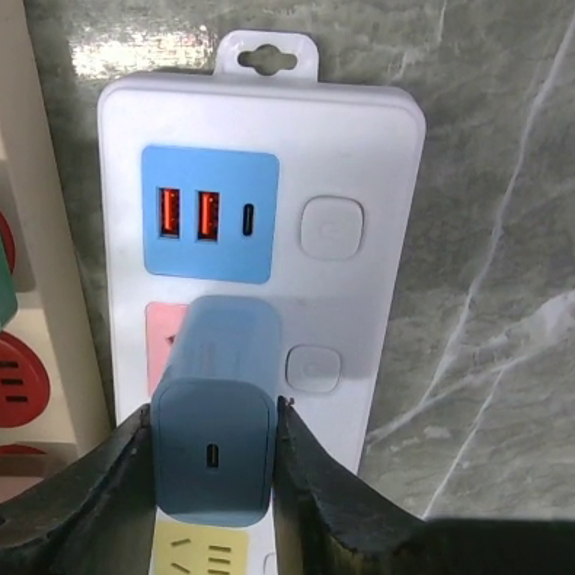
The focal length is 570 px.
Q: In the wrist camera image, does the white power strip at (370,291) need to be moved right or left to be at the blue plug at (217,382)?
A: Left.
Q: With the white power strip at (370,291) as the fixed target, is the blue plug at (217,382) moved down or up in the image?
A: Up.
